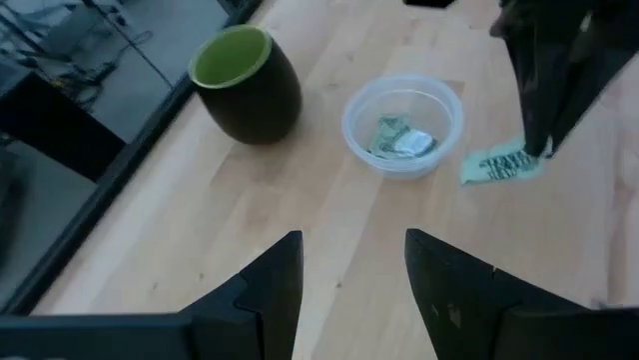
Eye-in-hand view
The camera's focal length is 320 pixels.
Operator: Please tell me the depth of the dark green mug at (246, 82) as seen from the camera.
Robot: 292 millimeters
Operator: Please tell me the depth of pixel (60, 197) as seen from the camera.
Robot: 1704 millimeters
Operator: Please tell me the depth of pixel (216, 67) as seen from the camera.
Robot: 334 millimeters
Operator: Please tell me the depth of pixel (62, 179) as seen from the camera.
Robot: 1772 millimeters
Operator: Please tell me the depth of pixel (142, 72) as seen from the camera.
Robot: 2142 millimeters
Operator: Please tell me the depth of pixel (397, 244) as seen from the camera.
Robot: 288 millimeters
